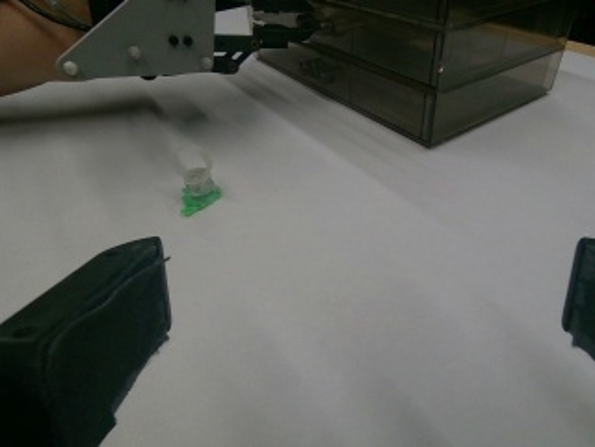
Between the cabinet seen at (439, 64) and pixel (510, 131), the one lying at greater depth is pixel (510, 131).
By my estimate, pixel (582, 427) is 115 mm from the camera.
The camera is separated from pixel (512, 107) by 273 mm.
